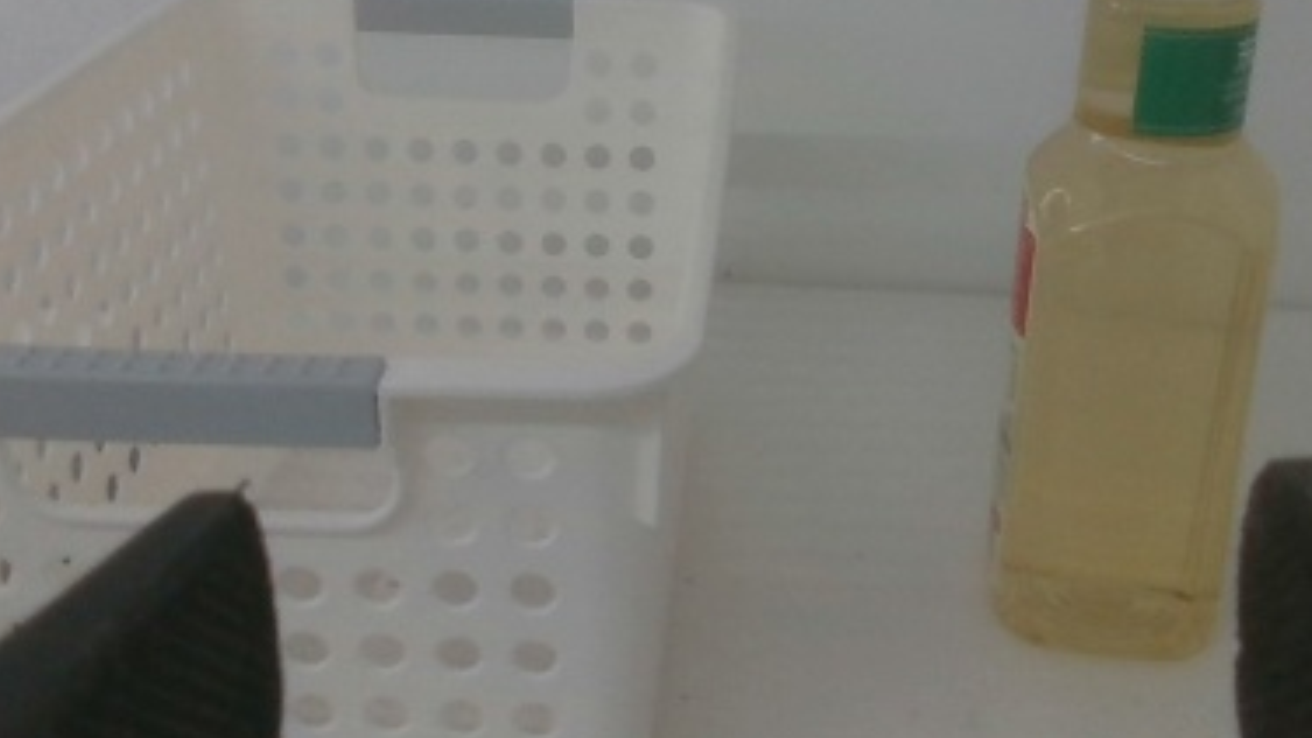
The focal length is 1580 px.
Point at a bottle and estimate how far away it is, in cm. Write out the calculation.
Location: (1145, 243)
Endpoints: (1021, 252), (1268, 278)
Span in pixels = √((1268 - 1021)² + (278 - 252)²) = 248 px
True span ≈ 5.9 cm
Distance from the camera = focal length · true span / span in pixels = 1580 · 5.9 / 248 = 37.6 cm
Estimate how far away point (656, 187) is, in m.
0.531
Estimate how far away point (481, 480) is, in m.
0.286
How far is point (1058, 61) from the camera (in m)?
0.615
